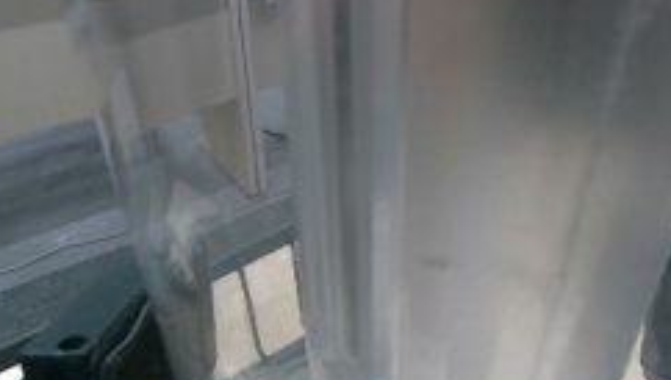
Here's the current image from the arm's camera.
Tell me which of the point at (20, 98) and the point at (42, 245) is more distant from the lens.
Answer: The point at (42, 245).
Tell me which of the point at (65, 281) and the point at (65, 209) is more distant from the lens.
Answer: The point at (65, 209).
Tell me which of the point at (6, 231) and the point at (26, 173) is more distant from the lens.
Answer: The point at (26, 173).
